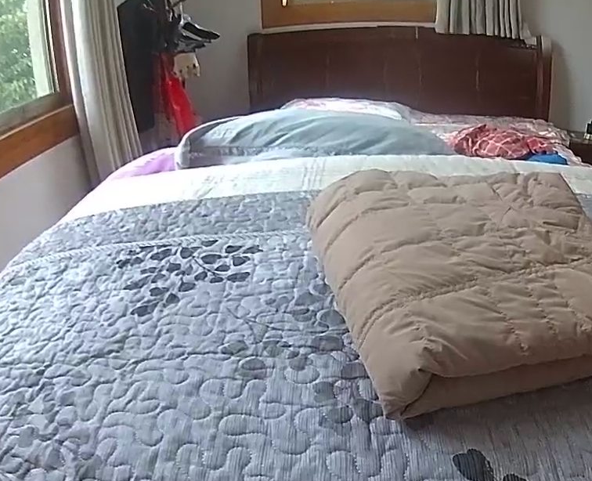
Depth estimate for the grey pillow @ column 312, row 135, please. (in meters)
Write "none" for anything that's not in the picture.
1.15 m
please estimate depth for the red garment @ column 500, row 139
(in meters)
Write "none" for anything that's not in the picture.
1.69 m
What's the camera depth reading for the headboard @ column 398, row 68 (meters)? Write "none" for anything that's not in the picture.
2.63 m
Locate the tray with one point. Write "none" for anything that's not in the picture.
none
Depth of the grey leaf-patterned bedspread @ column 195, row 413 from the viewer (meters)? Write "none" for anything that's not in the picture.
0.31 m
